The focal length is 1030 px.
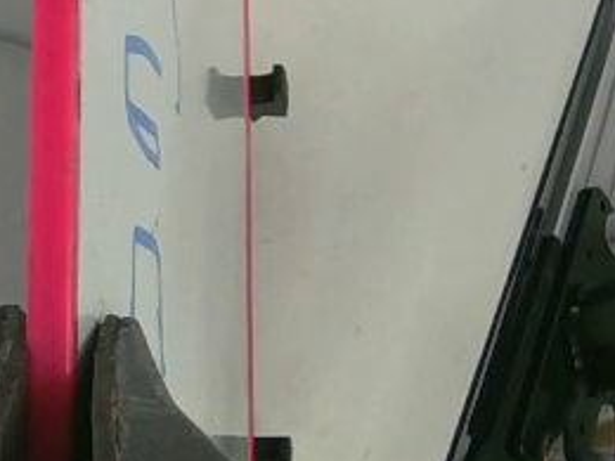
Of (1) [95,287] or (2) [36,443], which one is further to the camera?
(1) [95,287]

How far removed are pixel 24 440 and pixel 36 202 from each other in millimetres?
31

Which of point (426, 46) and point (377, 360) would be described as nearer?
point (377, 360)

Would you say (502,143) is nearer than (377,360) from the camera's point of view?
No

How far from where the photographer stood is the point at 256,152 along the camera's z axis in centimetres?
46.5

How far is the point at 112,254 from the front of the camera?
148mm

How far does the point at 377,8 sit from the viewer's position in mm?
552

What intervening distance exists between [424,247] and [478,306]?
2.26 inches

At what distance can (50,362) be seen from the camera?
0.387 feet

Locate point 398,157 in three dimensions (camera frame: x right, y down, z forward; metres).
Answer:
(0.044, -0.038, 0.549)

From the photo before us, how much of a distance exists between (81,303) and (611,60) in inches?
26.93

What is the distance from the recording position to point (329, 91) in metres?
0.511

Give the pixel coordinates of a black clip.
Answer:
[259,91]

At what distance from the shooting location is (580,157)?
700 millimetres

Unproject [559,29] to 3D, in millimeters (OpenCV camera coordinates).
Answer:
(158, -131, 706)

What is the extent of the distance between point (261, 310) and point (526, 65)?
0.966 ft

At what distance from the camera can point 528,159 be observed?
65.3 centimetres

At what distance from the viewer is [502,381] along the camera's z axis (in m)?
0.590
